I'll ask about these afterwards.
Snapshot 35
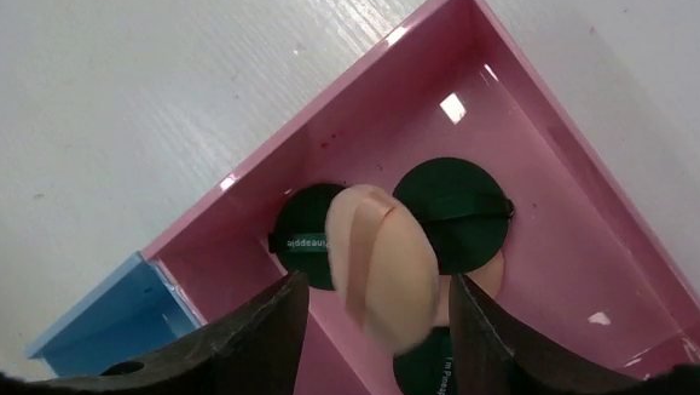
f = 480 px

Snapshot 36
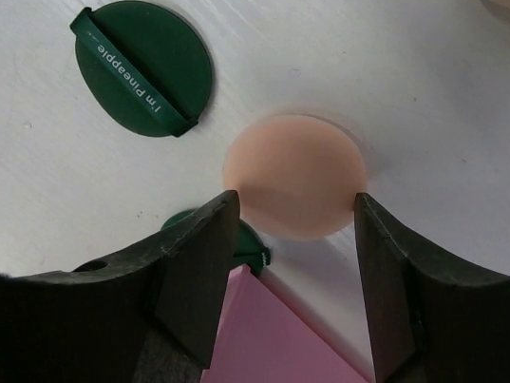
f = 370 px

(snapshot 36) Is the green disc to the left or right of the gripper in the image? Left.
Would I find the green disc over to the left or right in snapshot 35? Right.
